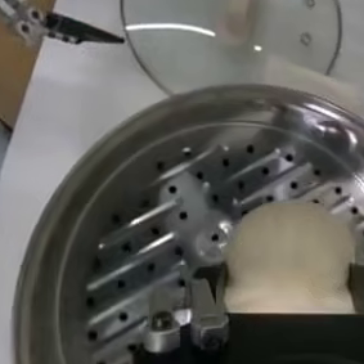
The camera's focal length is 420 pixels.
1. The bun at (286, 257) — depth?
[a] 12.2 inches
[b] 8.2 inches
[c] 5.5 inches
b
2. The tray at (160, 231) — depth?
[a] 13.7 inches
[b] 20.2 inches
a
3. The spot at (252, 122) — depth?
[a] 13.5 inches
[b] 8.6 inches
a
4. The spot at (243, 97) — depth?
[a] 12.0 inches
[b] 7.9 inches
a
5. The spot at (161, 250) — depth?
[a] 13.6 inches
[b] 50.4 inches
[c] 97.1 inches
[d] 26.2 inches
a
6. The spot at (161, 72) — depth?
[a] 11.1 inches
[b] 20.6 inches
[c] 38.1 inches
b
